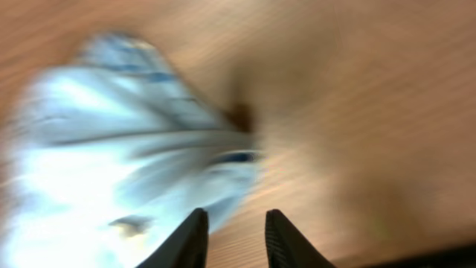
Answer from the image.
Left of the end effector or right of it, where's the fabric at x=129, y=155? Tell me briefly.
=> Looks like left.
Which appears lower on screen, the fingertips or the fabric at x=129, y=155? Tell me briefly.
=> The fingertips are lower in the frame.
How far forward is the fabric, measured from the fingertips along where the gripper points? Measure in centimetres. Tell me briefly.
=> 7.2cm.
